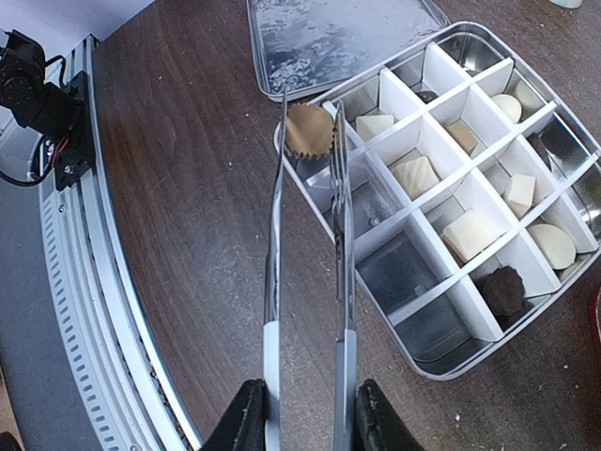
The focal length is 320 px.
Query: Does point (x=103, y=30) fall at a range of less than 0.24 m from the camera? Answer yes or no.
Result: no
Query: Does the dark chocolate seen at (x=504, y=287) fall at a range of less than 0.4 m from the camera? Answer yes or no.
Result: yes
Query: Does the round tan chocolate seen at (x=309, y=130) fall at a range of less than 0.2 m from the camera? Answer yes or no.
Result: yes
Query: Does point (x=430, y=44) fall at a range of less than 0.4 m from the camera? Answer yes or no.
Result: yes
Query: Does point (x=446, y=284) fall at a range of less than 0.084 m from the camera? Answer yes or no.
Result: no
